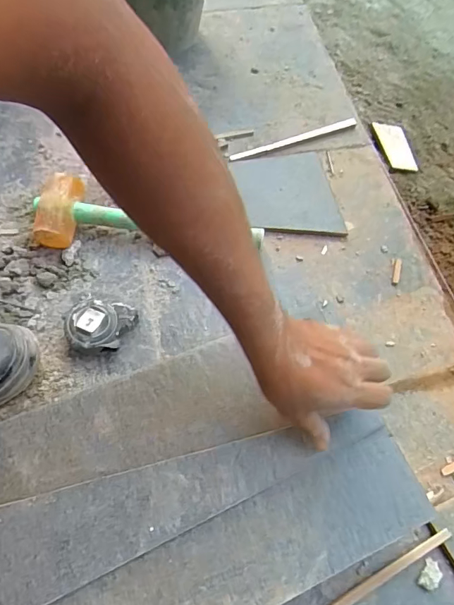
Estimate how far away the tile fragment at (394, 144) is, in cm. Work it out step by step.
Endpoints: (372, 122), (417, 171)
Actual size ≈ 12.0 cm
Size in the image = √((417 − 372)² + (171 − 122)²) = 67 px
Focal length ≈ 430 px
Distance from the camera = focal length × actual size / size in the image = 430 × 12.0 / 67 = 77.0 cm
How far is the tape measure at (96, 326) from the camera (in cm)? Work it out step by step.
Endpoints: (64, 322), (137, 322)
Actual size ≈ 9.2 cm
Size in the image = 137 − 64 = 73 px
Distance from the camera = focal length × actual size / size in the image = 430 × 9.2 / 73 = 54.2 cm
